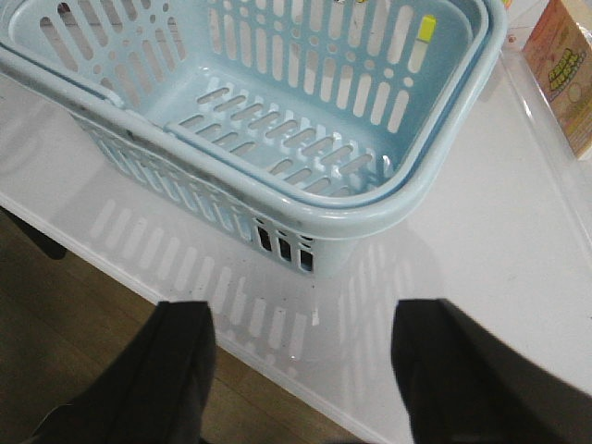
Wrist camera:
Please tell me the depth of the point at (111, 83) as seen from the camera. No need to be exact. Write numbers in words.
Forty-two centimetres
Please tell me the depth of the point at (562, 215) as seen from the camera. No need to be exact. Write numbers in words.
Forty-four centimetres
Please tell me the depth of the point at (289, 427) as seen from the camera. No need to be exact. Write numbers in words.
One hundred five centimetres
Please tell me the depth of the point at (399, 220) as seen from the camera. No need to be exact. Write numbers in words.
Twenty-four centimetres
